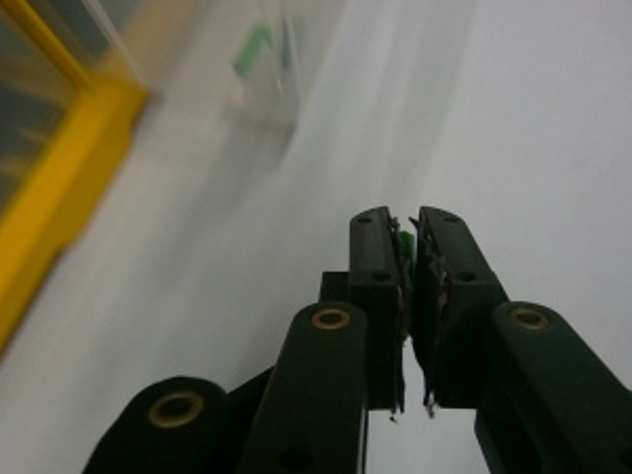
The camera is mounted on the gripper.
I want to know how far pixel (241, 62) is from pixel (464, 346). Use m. Around 0.198 m.
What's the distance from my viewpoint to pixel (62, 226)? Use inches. Around 7.6 in.
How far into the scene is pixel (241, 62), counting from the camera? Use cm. Around 23.3 cm.
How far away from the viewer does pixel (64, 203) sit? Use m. Around 0.190 m.
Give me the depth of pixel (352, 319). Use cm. Around 7.4 cm.
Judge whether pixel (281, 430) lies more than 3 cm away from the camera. Yes.
